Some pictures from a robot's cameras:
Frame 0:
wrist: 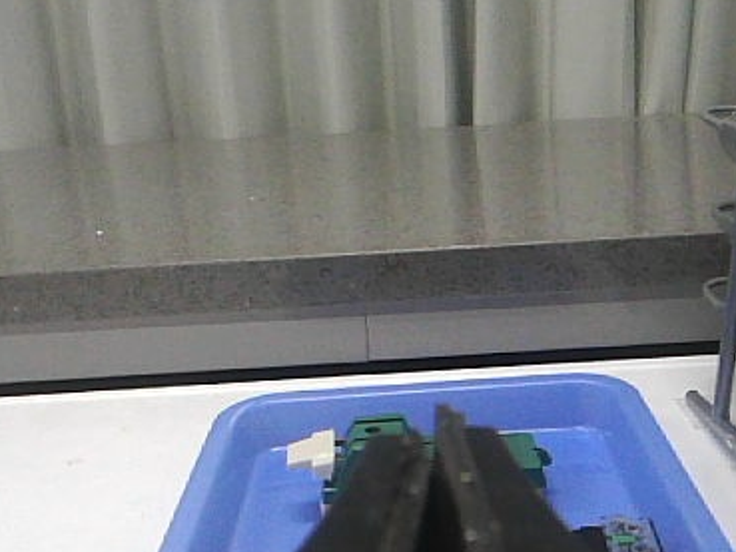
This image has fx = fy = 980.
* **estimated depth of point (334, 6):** 119.5 cm
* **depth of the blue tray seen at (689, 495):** 47.7 cm
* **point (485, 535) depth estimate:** 9.1 cm
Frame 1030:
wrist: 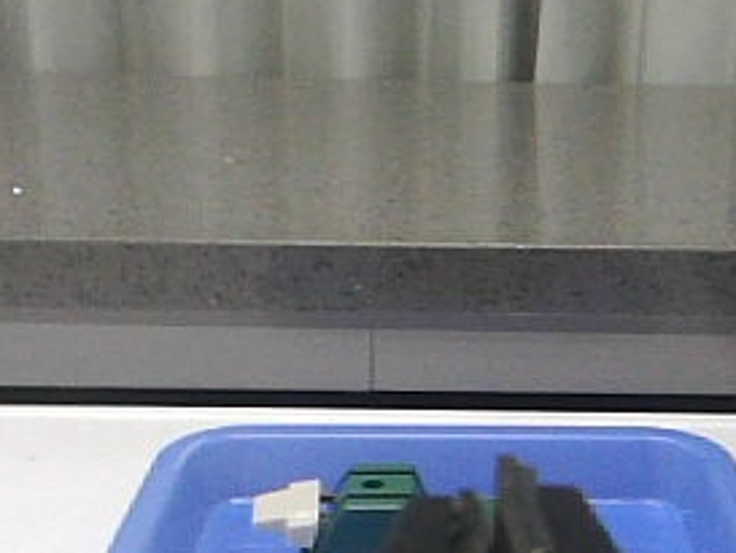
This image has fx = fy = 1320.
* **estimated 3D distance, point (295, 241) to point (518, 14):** 63.1 cm
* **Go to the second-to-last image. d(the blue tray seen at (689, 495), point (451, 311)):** 28.0 cm
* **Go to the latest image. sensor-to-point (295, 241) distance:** 71.9 cm
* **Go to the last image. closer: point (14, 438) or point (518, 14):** point (14, 438)
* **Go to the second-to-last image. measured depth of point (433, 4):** 121.3 cm
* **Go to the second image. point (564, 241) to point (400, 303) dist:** 9.7 cm
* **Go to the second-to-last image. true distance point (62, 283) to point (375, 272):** 22.4 cm
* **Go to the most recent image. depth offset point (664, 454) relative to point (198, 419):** -10.4 cm
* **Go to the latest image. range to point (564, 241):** 72.0 cm
